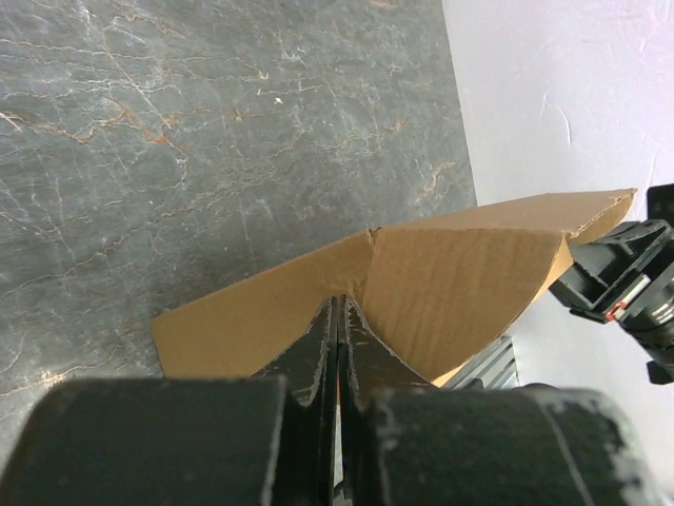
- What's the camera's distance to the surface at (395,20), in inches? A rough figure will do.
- Looks like 24 inches.
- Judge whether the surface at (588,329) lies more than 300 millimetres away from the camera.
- Yes
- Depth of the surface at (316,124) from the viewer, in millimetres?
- That's 415 millimetres.
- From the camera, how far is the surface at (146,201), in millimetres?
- I'd say 263 millimetres.
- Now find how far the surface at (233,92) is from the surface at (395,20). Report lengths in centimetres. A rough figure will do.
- Roughly 38 centimetres in a straight line.
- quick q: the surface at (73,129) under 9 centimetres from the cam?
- No
